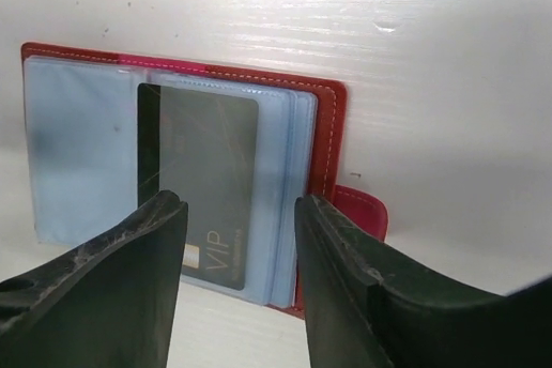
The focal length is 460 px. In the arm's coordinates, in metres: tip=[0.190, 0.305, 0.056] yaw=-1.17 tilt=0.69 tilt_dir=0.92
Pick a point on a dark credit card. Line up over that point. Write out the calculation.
Dark credit card: at (195, 124)
Where the gripper would land: (278, 169)
Offset right in the picture ≈ -0.036 m
Offset up in the picture ≈ 0.014 m
Picture right, in the arm's axes = (cos(yaw), sin(yaw)) = (cos(-1.17), sin(-1.17)) = (0.390, -0.921)
Picture up, in the arm's axes = (-sin(yaw), cos(yaw)) = (0.921, 0.390)
Move = offset right · picture right + offset up · picture up = -0.036 · (0.390, -0.921) + 0.014 · (0.921, 0.390) = (-0.001, 0.039) m
Goal = tip + move = (0.190, 0.305) + (-0.001, 0.039) = (0.189, 0.344) m
Distance to move = √((-0.001)² + 0.039²) = 0.039 m
Lined up already (within 0.02 m)? 0.039 ≥ 0.02, so no
